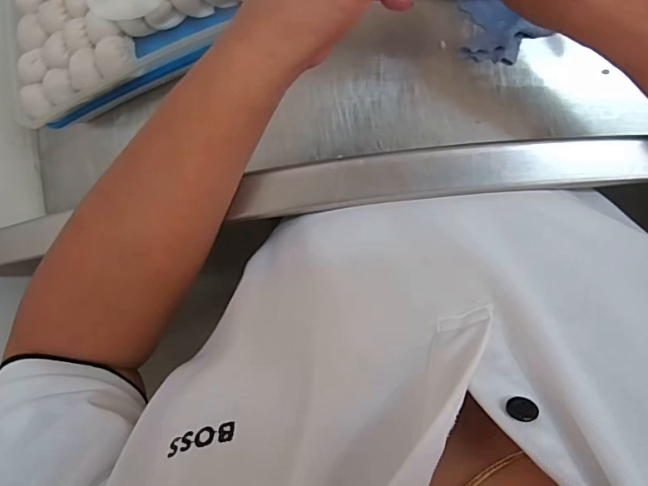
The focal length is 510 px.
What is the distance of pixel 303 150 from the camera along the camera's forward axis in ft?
1.513

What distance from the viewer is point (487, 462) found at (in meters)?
0.151

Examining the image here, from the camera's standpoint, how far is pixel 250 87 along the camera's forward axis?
247 mm

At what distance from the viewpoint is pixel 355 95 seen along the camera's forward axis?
44.3 centimetres

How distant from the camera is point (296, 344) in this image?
20.9 centimetres

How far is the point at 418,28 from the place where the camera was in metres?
0.424

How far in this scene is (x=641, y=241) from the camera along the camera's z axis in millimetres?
227

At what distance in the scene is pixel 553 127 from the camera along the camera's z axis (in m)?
0.411

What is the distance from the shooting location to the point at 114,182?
0.260 meters
